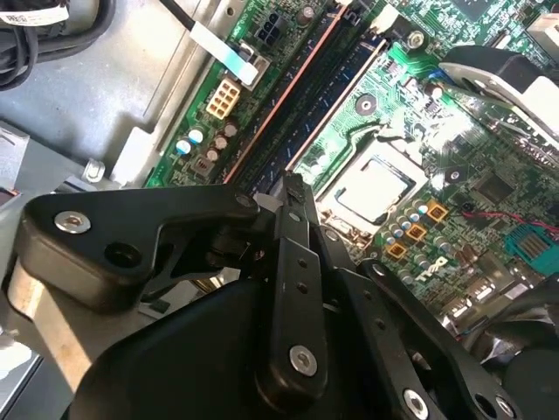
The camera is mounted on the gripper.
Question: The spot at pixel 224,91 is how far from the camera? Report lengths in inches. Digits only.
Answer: 6.9

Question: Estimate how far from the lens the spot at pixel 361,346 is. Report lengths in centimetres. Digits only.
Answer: 7.6

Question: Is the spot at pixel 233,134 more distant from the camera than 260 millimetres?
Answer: no

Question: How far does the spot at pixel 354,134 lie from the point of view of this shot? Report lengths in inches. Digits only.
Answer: 7.8

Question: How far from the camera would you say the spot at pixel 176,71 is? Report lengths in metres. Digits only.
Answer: 0.195

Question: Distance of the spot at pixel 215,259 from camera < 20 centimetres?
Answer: yes

